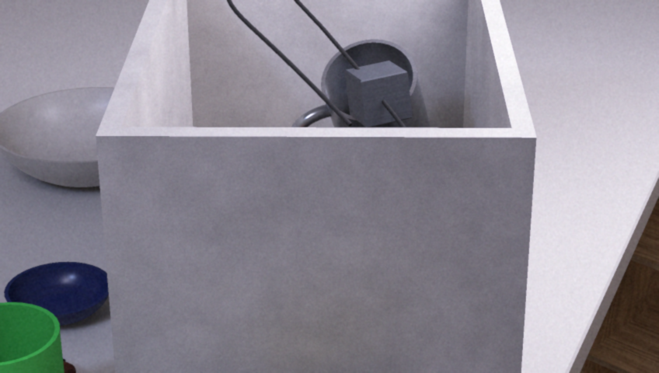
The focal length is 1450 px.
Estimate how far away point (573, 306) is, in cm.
110.4
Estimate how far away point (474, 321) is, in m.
0.907
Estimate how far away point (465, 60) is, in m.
1.222
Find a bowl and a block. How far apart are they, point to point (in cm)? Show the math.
Bowl: at (61, 289), depth ≈ 112.0 cm
Block: at (378, 89), depth ≈ 102.8 cm
Difference across the image ≈ 28.4 cm
Depth difference = 112.0 - 102.8 = 9.2 cm
Total distance = sqrt(difference across the image^2 + depth difference^2) = sqrt(28.4^2 + 9.2^2) = 29.9 cm
